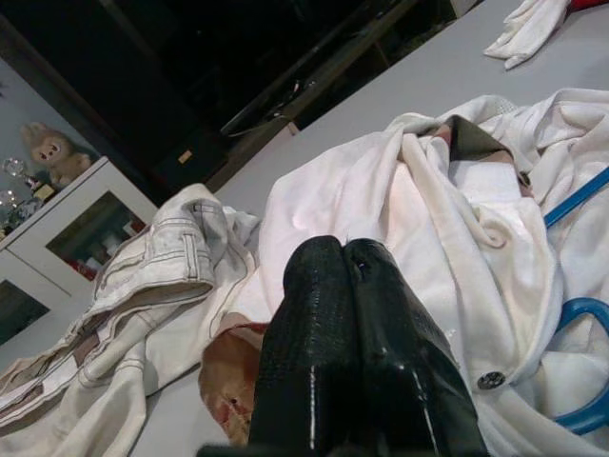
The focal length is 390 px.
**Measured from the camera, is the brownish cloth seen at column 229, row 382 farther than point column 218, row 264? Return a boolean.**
False

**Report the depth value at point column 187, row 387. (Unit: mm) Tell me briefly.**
Depth: 377 mm.

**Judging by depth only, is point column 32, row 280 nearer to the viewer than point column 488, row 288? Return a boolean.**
False

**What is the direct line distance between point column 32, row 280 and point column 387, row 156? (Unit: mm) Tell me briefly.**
1312 mm or so.

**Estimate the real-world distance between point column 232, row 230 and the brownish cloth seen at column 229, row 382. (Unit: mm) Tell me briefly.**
Looks like 298 mm.

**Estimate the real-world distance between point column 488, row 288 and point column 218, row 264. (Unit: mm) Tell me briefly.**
Looks like 325 mm.

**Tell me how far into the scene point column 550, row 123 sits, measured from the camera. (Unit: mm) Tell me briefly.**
About 301 mm from the camera.

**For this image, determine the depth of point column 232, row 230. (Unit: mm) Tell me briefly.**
512 mm.

